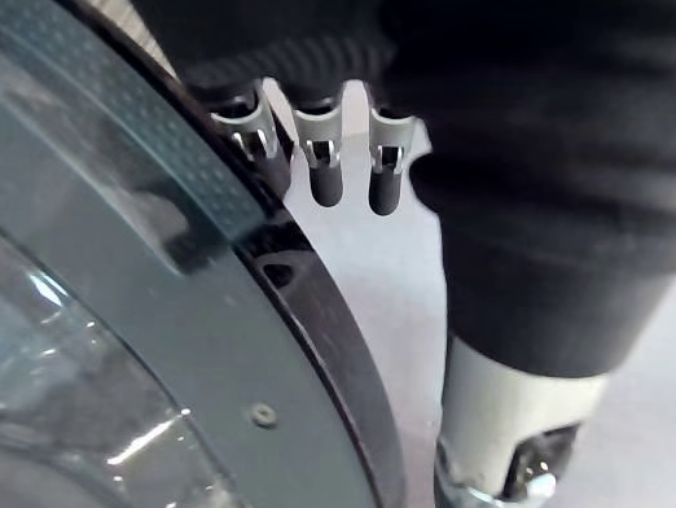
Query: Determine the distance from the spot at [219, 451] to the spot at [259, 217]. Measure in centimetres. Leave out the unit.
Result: 5.8
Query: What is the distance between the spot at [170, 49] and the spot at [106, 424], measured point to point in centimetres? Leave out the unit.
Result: 12.9
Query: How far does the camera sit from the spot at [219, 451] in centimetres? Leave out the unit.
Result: 9.1
